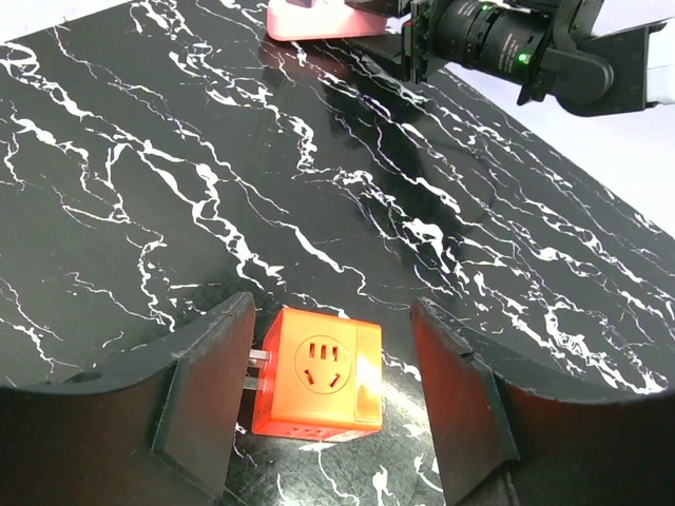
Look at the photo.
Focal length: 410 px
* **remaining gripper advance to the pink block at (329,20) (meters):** 0.384
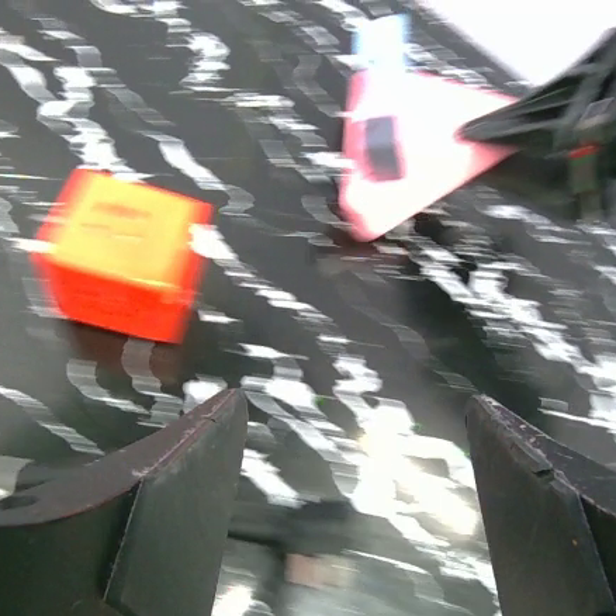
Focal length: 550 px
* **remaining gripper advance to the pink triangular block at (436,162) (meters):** 0.243
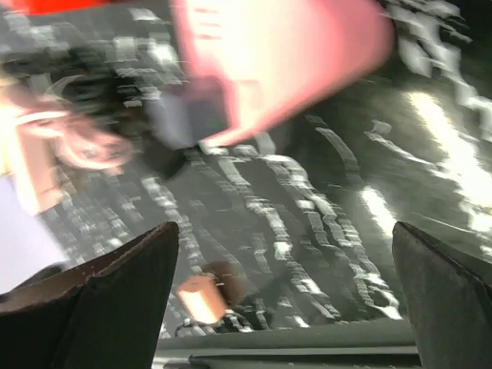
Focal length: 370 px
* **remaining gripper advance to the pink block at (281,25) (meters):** 0.067
